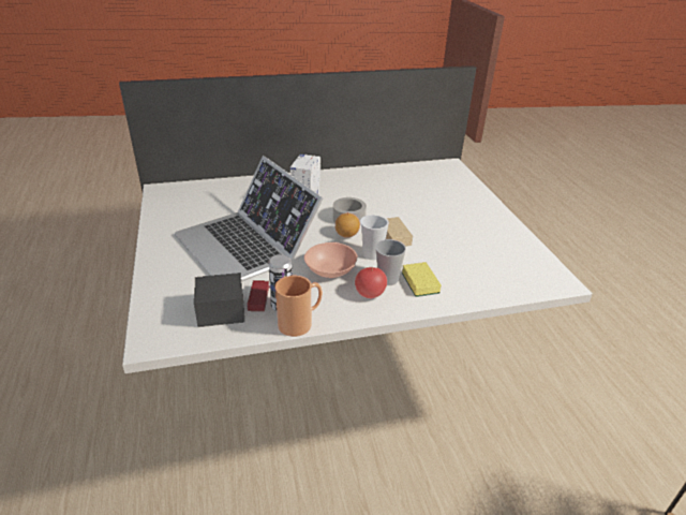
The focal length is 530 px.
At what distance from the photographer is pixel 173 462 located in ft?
5.462

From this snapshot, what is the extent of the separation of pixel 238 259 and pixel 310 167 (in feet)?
1.175

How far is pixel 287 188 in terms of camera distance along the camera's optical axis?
147.9cm

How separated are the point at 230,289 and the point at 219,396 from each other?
80.8 centimetres

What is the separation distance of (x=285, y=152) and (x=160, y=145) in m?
0.408

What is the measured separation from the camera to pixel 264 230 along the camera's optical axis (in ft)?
4.985

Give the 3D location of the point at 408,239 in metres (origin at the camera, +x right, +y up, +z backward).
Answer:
(0.186, 0.050, -1.501)

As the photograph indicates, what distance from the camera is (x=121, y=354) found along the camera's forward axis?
2.035 metres

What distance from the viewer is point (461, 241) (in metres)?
1.541

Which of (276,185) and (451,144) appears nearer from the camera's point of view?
(276,185)

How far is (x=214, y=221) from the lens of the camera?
5.157ft

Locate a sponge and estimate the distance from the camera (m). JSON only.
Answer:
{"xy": [421, 279], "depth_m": 1.340}

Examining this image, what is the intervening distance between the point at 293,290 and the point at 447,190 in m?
0.803

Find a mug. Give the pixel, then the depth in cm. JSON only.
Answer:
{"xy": [295, 307], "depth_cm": 115.1}

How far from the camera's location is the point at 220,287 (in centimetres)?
122.3

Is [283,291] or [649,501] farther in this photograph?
[649,501]

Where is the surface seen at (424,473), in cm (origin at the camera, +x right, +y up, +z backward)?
(25.5, -67.2, -165.9)

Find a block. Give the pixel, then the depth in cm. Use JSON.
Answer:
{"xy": [258, 295], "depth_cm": 128.2}

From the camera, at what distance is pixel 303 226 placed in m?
1.409

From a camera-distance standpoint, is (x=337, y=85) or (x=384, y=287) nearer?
(x=384, y=287)

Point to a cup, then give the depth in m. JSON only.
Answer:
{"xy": [372, 234], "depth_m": 1.396}
